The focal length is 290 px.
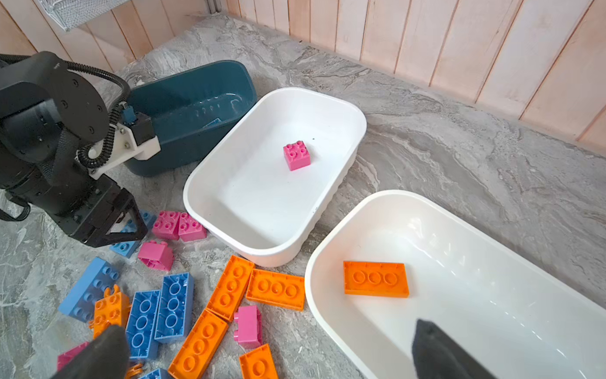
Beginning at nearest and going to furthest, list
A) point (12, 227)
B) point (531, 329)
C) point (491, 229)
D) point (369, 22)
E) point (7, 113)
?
point (7, 113) < point (531, 329) < point (491, 229) < point (12, 227) < point (369, 22)

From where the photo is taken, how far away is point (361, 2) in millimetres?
542

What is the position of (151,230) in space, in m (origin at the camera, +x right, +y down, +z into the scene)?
(-0.204, 0.051, 0.373)

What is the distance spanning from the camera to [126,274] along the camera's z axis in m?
0.359

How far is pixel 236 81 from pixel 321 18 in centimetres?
24.5

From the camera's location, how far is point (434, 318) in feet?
1.044

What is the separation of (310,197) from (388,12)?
35.4 cm

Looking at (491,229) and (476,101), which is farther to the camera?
(476,101)

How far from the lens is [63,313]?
0.305 metres

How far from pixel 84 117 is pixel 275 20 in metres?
0.601

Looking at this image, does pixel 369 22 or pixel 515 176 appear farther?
pixel 369 22

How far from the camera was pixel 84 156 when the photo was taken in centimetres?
28.3

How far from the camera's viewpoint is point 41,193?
25.0 cm

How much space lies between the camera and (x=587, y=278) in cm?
34.0

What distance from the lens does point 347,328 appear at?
28.6 cm

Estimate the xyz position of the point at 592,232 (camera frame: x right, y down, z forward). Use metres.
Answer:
(0.314, 0.042, 0.368)

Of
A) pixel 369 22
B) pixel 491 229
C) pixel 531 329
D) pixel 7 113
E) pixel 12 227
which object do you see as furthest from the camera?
pixel 369 22

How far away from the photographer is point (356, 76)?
0.555 metres

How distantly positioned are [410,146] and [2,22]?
80.2cm

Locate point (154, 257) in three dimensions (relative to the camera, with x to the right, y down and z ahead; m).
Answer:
(-0.180, 0.077, 0.339)

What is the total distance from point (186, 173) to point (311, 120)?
21.4cm

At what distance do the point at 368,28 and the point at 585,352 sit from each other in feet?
1.685
